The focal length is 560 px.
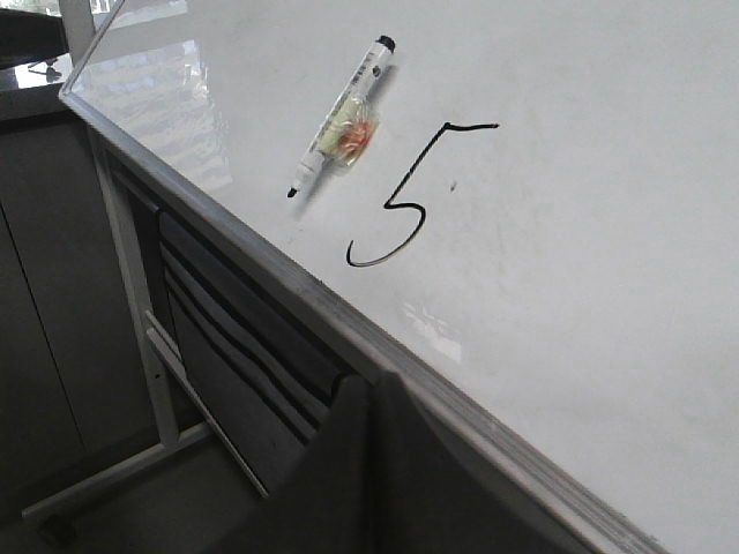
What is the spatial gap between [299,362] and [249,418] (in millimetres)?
221

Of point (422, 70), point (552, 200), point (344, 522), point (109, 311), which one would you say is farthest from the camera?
point (109, 311)

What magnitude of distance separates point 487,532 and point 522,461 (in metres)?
0.221

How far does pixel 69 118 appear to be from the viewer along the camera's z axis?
861 mm

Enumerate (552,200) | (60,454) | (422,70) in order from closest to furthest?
(552,200)
(422,70)
(60,454)

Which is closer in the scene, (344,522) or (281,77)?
(344,522)

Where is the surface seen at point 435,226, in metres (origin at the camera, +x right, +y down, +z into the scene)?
(0.038, -0.024, 0.350)

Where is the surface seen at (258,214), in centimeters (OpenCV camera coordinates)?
(-9.4, -4.1, 45.6)

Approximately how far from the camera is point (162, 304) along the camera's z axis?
964mm

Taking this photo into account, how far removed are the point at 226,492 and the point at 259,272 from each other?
1.008 m

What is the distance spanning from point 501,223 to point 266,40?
335 millimetres

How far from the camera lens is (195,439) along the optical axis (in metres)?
1.338

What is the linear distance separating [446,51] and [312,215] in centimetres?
14.9

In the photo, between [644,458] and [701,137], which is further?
[701,137]

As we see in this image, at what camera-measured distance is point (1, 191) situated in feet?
2.828

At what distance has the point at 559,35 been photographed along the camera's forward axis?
0.341m

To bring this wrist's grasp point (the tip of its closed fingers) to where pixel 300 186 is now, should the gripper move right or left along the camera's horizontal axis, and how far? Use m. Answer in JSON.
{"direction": "left", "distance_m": 0.053}

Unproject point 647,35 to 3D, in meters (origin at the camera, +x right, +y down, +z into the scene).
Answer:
(0.147, -0.124, 0.307)

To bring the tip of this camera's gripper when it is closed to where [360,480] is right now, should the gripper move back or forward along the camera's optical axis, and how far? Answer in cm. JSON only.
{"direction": "back", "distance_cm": 4.0}

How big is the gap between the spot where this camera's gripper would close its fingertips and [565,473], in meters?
0.176

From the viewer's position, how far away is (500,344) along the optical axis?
298mm

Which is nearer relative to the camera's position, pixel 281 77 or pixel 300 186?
pixel 300 186

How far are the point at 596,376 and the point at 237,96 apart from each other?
415 millimetres

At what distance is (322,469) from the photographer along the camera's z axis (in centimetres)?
7.9

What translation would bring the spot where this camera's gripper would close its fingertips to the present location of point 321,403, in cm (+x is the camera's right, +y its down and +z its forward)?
(-4.7, 9.1, 38.5)

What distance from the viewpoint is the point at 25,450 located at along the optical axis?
1.109 m

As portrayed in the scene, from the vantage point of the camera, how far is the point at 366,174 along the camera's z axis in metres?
0.399
